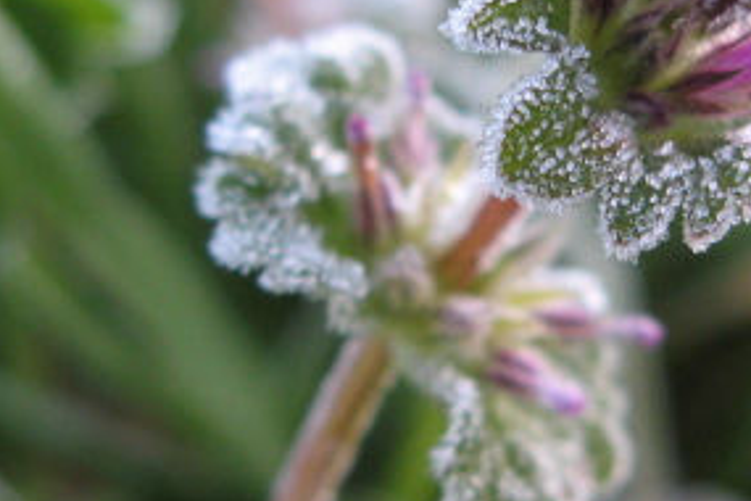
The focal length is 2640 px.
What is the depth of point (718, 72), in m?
0.092
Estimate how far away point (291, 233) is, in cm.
9.8
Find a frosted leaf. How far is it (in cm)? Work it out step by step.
Location: (299, 159)
Endpoints: (264, 288), (333, 27)
Size in the image = √((333 - 264)² + (288 - 27)²) = 270 px
True size ≈ 1.0 cm
Depth = focal length × true size / size in the image = 2640 × 1.0 / 270 = 9.8 cm
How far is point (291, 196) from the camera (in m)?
0.100
